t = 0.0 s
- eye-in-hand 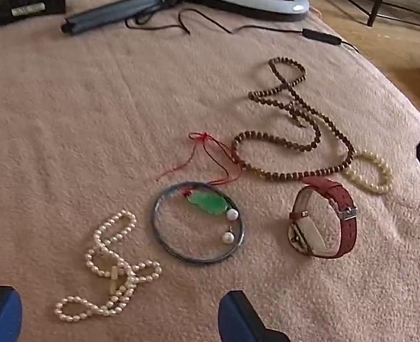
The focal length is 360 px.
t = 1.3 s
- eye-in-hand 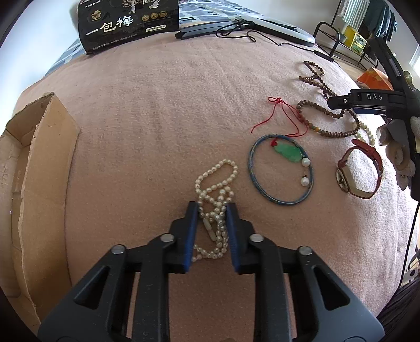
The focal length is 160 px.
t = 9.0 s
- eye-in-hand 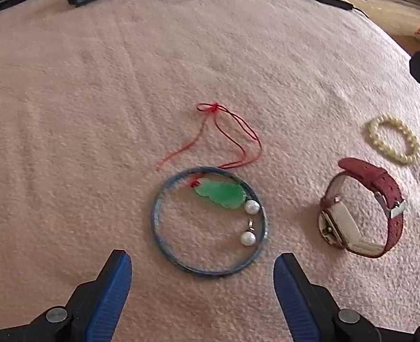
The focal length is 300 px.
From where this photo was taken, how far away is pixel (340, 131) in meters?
Approximately 0.236m.
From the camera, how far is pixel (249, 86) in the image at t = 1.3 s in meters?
It's 0.187m away.
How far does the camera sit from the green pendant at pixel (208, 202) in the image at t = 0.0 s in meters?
The camera is 0.282m from the green pendant at pixel (208, 202) in the image at t = 0.0 s.
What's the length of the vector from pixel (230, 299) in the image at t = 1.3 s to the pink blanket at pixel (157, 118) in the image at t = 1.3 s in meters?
Estimated: 0.177m.
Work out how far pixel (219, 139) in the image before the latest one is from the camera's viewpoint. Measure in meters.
Close to 0.148m.
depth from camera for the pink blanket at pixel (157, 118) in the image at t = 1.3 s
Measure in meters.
The depth is 0.156m.
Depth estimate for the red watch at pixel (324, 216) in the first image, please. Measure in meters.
I'd say 0.303m.
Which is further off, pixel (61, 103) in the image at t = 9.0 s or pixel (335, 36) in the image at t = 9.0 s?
Pixel (335, 36) in the image at t = 9.0 s is further.
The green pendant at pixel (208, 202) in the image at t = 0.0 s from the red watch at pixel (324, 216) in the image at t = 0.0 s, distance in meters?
My estimate is 0.105m.
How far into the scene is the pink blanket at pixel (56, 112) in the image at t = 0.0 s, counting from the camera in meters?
The depth is 0.318m.
